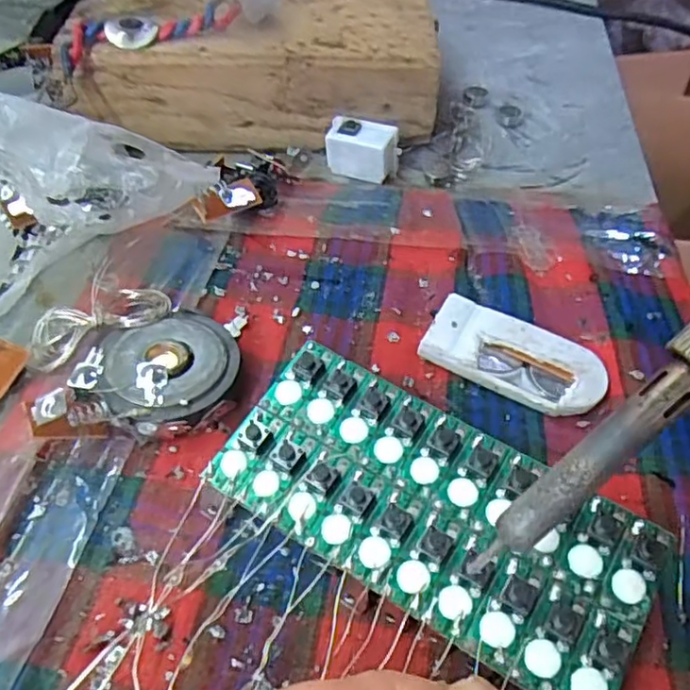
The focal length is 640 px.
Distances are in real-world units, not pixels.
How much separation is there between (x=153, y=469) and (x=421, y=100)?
0.562ft

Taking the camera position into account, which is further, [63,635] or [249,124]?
[249,124]

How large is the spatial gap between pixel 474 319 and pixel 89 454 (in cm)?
11.3

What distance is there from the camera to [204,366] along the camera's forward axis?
171mm

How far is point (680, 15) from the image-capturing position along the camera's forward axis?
1522mm

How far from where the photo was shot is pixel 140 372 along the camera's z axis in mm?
167

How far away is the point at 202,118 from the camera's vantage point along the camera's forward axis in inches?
9.88

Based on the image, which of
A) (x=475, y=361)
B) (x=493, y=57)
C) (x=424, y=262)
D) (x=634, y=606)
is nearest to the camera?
(x=634, y=606)

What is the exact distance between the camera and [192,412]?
16.3cm

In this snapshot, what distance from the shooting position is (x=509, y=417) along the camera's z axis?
0.578 feet

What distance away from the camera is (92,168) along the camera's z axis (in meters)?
0.191

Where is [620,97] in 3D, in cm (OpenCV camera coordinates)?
(13.1, -11.7, 31.0)

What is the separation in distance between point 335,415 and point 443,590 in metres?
0.046

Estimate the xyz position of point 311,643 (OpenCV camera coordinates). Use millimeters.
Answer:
(-7, 64, 135)

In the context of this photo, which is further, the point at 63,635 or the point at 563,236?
the point at 563,236

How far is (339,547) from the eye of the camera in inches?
5.34

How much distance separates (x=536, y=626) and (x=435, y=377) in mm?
77

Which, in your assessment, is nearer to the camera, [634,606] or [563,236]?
[634,606]

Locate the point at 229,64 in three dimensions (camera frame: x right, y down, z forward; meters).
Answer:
(-0.042, -0.101, 0.236)

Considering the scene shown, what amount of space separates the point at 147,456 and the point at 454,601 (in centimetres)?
8.4

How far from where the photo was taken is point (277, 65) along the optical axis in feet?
0.779

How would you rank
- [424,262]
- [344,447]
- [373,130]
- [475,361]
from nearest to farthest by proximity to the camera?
[344,447]
[475,361]
[424,262]
[373,130]

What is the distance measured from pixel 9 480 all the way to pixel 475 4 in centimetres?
35.2
